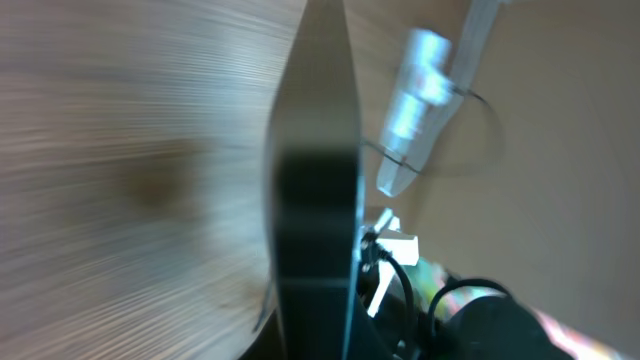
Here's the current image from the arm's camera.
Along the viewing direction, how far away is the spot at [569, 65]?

73.1 centimetres.

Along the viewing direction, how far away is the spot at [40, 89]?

17.3 centimetres.

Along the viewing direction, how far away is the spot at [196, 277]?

32.8 centimetres.

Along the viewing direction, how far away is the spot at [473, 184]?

89.2 centimetres.

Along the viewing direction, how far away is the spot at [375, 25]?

39.6 centimetres.

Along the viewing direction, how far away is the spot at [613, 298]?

73.5 centimetres.

